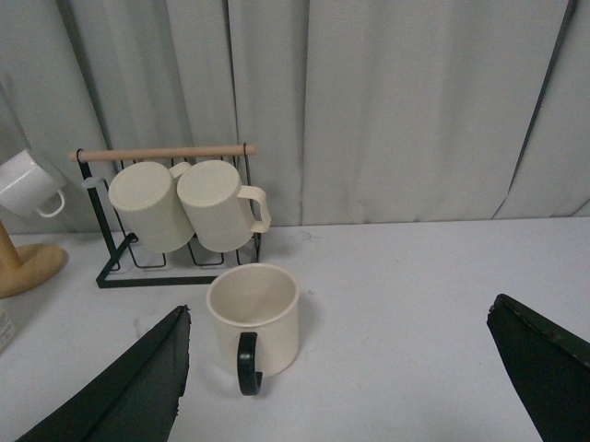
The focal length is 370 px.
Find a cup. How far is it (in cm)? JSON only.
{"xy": [253, 298], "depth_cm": 43.5}
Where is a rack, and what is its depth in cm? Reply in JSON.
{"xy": [83, 157], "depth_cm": 46.9}
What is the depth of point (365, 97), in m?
0.50
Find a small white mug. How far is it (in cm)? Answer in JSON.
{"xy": [142, 191], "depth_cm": 41.8}
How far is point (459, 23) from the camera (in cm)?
45.4
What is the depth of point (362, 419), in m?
0.34
